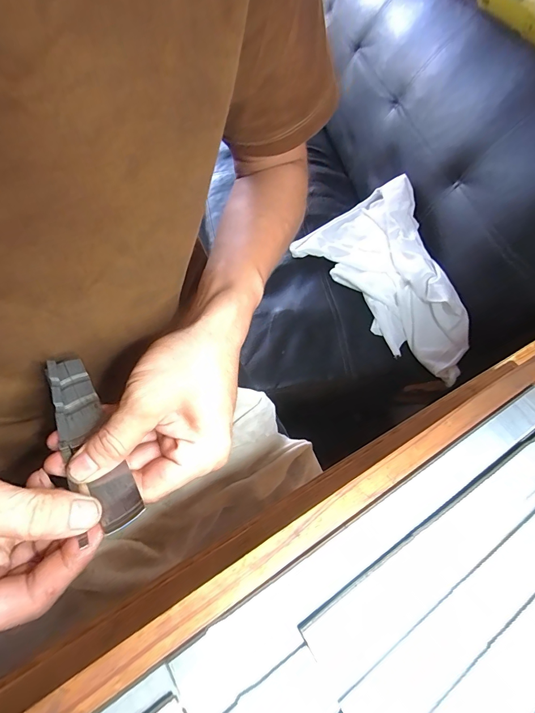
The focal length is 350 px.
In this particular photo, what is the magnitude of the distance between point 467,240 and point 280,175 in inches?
22.65

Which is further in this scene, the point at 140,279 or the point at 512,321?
the point at 512,321

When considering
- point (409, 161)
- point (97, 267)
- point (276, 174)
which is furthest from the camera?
point (409, 161)

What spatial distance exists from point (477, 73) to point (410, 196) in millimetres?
287

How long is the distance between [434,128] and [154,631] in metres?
1.076

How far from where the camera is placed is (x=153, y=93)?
19.8 cm

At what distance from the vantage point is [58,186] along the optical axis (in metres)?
0.200

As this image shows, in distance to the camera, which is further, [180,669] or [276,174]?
[276,174]

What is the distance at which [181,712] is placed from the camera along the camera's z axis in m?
0.133

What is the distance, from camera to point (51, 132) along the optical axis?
0.593 feet

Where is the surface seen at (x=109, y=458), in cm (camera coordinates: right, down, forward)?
(-9.3, 6.0, 20.9)

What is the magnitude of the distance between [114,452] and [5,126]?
0.175 meters

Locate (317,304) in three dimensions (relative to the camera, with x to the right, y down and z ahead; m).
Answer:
(0.111, -0.116, 0.785)

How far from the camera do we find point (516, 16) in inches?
29.35

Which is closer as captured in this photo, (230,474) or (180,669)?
(180,669)

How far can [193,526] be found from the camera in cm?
39.9

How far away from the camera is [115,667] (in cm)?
12.2

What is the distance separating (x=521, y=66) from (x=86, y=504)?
102.7 cm

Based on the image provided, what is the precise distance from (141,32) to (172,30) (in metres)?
0.017

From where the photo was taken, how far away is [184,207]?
0.839 feet

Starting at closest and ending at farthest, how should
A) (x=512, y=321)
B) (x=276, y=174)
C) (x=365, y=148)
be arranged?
(x=276, y=174)
(x=512, y=321)
(x=365, y=148)

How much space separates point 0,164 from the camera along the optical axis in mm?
179

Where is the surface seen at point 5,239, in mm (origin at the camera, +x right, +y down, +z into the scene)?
(-155, -69, 209)
